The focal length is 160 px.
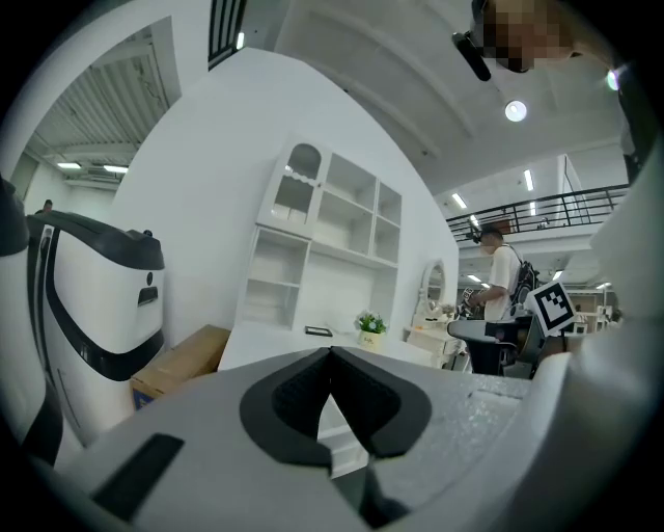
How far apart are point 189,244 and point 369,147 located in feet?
6.158

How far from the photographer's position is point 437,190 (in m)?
3.977

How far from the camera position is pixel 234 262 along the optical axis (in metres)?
0.868

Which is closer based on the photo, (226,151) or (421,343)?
(226,151)

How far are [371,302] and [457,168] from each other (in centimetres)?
521.1

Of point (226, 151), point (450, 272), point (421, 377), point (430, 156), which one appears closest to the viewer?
point (421, 377)

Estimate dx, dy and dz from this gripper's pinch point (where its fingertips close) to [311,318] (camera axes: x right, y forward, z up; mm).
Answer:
(-142, 956, -309)

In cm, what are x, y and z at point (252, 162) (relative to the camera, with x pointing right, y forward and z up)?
(-55.6, 92.5, 74.4)

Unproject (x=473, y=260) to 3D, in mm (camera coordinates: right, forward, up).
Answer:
(4447, 3880, 209)

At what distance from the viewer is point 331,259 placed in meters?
1.159

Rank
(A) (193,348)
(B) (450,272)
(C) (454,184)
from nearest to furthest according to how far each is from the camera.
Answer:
(A) (193,348), (B) (450,272), (C) (454,184)

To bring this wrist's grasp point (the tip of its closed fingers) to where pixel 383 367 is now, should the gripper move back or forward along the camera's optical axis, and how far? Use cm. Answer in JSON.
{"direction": "back", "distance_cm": 3.4}

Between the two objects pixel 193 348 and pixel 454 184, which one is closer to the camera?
pixel 193 348

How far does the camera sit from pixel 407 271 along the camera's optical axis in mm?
1553

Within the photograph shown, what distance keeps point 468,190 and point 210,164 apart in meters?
5.989

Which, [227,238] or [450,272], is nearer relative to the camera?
[227,238]

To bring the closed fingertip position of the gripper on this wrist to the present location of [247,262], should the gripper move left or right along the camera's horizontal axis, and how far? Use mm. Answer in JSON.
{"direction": "left", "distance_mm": 403}

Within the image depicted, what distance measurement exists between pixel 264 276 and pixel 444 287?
2.187m

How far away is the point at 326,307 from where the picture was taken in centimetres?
112.2

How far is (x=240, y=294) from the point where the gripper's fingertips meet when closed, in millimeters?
724

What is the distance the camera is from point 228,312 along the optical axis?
0.832 meters

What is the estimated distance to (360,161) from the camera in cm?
135.8

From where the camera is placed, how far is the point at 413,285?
1600 millimetres

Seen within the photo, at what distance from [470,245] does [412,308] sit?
155.75 inches

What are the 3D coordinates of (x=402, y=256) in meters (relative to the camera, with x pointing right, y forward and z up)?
(0.731, 1.523, 0.112)

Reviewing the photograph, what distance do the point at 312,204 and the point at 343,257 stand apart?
44.3cm

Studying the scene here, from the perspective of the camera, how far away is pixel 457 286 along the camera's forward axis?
222.8 centimetres
